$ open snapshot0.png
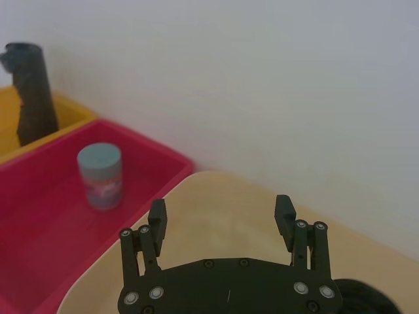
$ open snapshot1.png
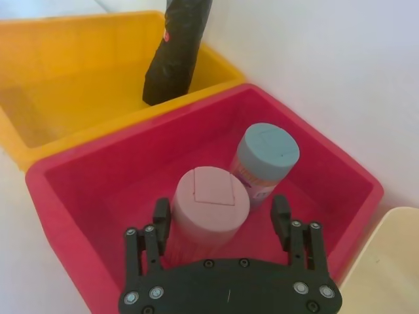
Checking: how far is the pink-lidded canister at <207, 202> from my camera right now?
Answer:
Looks like 0.161 m.
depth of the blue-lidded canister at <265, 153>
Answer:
I'd say 0.203 m.
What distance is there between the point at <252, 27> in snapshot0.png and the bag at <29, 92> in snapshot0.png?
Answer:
About 0.303 m.
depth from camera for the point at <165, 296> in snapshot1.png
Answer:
Estimated at 0.102 m.
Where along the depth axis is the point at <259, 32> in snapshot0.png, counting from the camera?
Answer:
That's 0.239 m.
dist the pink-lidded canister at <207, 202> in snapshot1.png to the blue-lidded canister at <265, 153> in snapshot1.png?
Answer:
Just about 0.069 m.
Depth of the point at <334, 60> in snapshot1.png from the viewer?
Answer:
I'd estimate 0.235 m.
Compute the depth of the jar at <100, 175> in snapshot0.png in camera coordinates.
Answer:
That's 0.299 m.
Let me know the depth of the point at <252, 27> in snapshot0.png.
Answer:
It's 0.240 m away.
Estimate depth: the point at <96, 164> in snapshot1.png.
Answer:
The point at <96, 164> in snapshot1.png sits about 0.190 m away.
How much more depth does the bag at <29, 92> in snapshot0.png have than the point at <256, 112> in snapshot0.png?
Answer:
By about 0.059 m.
